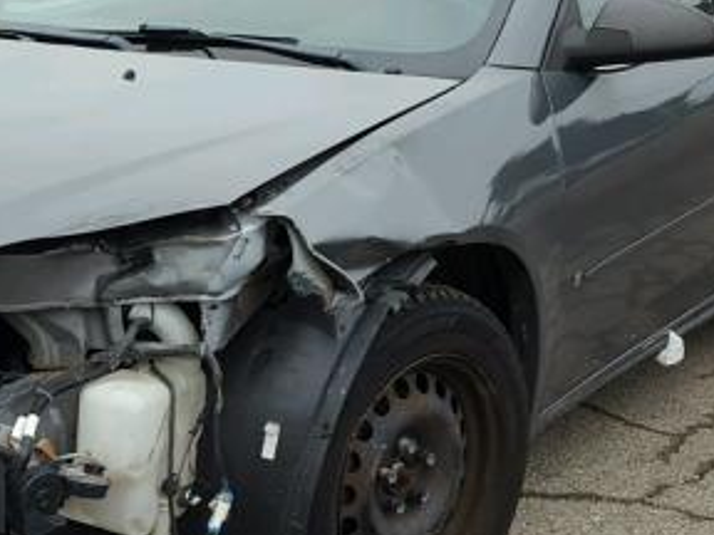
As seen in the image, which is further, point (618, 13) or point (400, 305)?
point (618, 13)

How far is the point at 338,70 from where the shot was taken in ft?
10.9

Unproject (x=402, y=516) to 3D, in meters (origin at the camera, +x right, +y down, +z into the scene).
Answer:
(0.09, 0.48, 3.05)

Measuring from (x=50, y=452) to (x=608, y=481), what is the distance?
1.99 metres

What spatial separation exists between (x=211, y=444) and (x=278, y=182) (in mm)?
466

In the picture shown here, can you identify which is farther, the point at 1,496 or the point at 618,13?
the point at 618,13

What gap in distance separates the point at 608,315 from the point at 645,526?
1.70 ft

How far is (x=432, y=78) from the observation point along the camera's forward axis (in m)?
3.27

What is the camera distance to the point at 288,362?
2705 millimetres

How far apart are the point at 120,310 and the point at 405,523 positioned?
2.57 feet

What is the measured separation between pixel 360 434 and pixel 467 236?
445 mm

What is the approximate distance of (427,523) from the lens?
309 centimetres

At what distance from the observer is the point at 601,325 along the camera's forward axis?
146 inches

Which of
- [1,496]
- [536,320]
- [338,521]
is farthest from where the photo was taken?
[536,320]

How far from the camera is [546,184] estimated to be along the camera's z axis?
333 centimetres

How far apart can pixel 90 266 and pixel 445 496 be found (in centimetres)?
95

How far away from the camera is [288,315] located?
2760mm

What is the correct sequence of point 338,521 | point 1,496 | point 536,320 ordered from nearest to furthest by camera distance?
point 1,496, point 338,521, point 536,320

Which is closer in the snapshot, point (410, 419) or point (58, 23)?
point (410, 419)

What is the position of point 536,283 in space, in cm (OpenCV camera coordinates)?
(37, 3, 334)

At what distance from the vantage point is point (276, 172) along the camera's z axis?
2691 millimetres

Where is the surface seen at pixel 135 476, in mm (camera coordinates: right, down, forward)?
(-357, 339, 2512)

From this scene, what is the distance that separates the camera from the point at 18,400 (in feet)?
8.09
